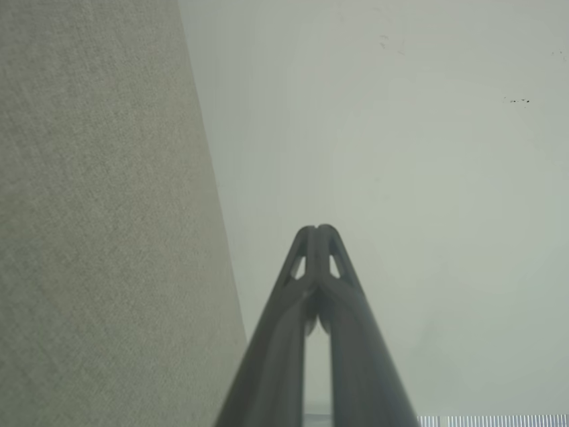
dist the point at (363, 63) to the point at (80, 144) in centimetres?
Roughly 47.4 centimetres.

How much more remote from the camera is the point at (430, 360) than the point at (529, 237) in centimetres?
Roughly 30.9 centimetres.

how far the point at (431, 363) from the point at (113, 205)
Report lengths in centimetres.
Roughly 110.1 centimetres.

